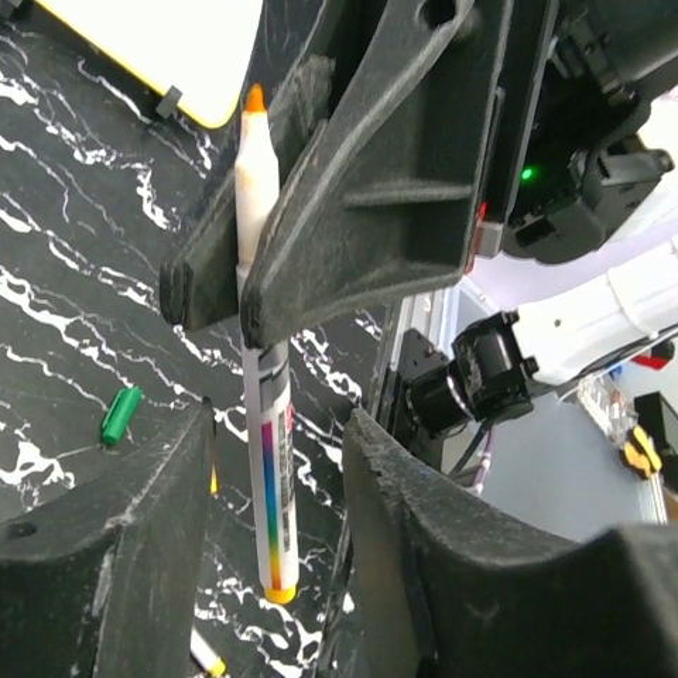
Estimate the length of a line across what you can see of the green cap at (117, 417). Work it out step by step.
Real size ≈ 4.4 cm
Edge pixels: (104, 446), (132, 386)
Apparent size = √((132 − 104)² + (446 − 386)²) = 66 px
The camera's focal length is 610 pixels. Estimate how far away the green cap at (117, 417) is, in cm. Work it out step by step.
Distance from the camera = focal length × real size / apparent size = 610 × 4.4 / 66 = 40.7 cm
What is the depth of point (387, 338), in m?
0.66
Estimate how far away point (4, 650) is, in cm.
4.8
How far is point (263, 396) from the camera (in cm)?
13.1
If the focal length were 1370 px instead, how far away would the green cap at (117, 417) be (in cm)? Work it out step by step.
Distance from the camera = focal length × real size / apparent size = 1370 × 4.4 / 66 = 91.3 cm
